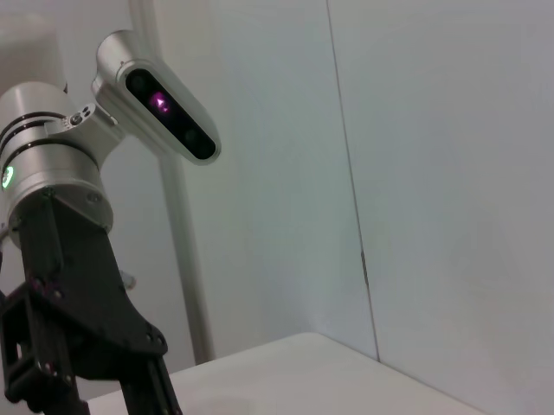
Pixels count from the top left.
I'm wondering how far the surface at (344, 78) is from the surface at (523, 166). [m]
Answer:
About 0.261 m, straight-line.
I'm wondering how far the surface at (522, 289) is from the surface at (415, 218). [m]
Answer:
About 0.139 m, straight-line.
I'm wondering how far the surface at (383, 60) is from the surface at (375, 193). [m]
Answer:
About 0.154 m, straight-line.
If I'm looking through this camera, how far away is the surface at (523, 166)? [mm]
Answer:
About 441 mm.
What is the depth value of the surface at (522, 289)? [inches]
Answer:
The camera is 18.4 in from the surface at (522, 289).
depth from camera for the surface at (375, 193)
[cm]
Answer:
Around 62.6 cm.
